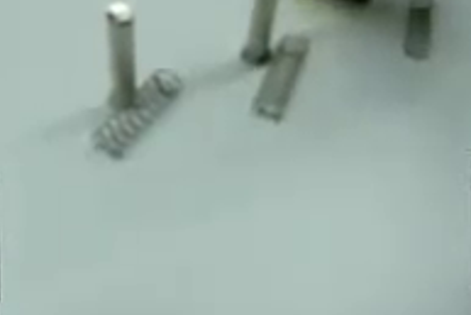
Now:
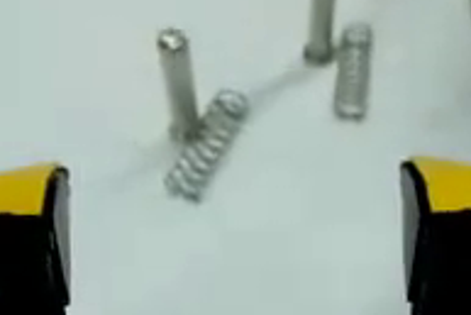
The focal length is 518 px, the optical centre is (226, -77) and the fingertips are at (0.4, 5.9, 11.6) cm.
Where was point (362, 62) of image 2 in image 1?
[292, 69]
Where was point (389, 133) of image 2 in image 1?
[303, 135]
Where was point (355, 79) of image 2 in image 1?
[281, 83]
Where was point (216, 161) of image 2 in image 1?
[142, 128]
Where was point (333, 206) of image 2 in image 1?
[248, 192]
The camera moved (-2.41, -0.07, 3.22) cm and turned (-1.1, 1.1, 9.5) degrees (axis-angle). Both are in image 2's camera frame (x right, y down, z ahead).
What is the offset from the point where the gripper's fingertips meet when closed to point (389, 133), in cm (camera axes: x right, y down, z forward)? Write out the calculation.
In image 1: (303, 135)
Lens distortion: too large to triangulate
Estimated depth ≈ 20.8 cm
Right of the camera ≈ 7.2 cm
Down from the camera ≈ 9.2 cm
Offset = (right, down, depth) − fingertips = (7.2, 9.2, 20.8) − (0.4, 5.9, 11.6) = (6.8, 3.3, 9.2) cm
If I closed now, would that point be between the fingertips? no
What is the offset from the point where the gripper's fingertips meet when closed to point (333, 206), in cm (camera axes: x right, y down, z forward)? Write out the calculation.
In image 1: (248, 192)
Lens distortion: too large to triangulate
Estimated depth ≈ 17.9 cm
Right of the camera ≈ 4.2 cm
Down from the camera ≈ 11.1 cm
Offset = (right, down, depth) − fingertips = (4.2, 11.1, 17.9) − (0.4, 5.9, 11.6) = (3.8, 5.2, 6.3) cm
If I closed now, would that point be between the fingertips? no
